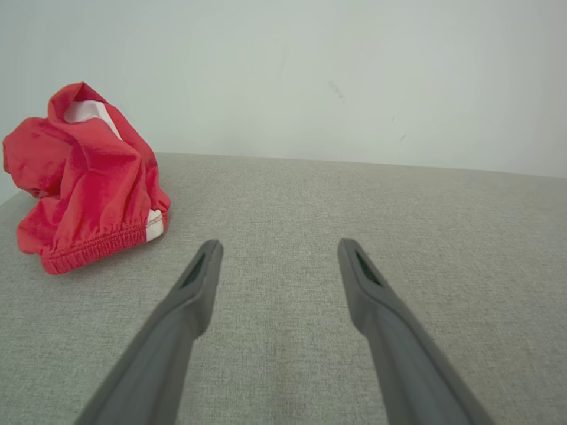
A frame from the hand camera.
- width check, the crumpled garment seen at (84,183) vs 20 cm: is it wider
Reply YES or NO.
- NO
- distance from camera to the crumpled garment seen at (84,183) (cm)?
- Approx. 23.3 cm
